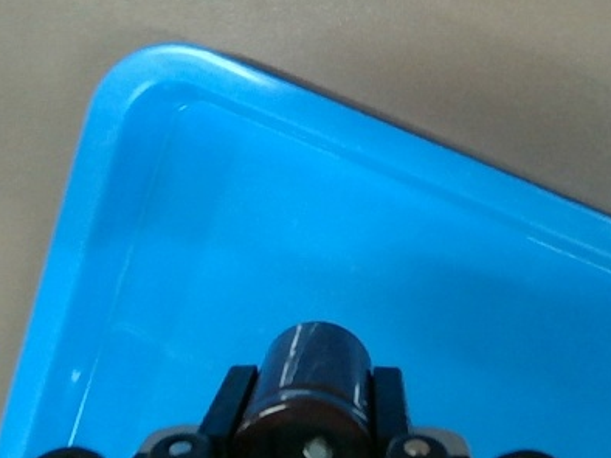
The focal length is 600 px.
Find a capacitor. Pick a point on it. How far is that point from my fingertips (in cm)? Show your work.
Where the fingertips would meet: pixel (313, 423), depth ≈ 16.4 cm
Capacitor: pixel (314, 407), depth ≈ 13.0 cm
Ahead = object depth - fingertip depth = 13.0 - 16.4 = -3.4 cm
Right of the fingertips ≈ 0.2 cm
Down from the fingertips ≈ -1.6 cm
Straight-line distance = sqrt(ahead^2 + right^2 + down^2) = sqrt((-3.4)^2 + 0.2^2 + (-1.6)^2) = 3.8 cm
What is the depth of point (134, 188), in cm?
25.4
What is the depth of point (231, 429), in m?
0.130
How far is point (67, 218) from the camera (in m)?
0.240
